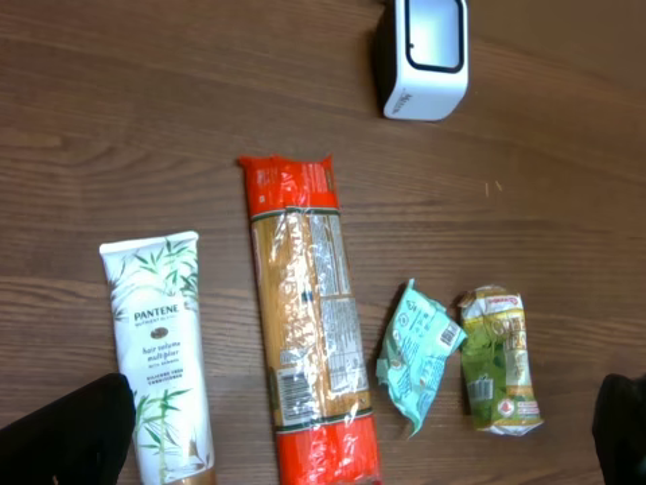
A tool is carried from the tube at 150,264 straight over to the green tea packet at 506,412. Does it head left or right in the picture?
right

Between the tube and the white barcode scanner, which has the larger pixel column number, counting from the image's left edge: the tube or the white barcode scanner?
the white barcode scanner

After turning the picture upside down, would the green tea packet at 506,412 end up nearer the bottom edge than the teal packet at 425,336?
no

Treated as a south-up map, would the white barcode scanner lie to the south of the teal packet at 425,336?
yes

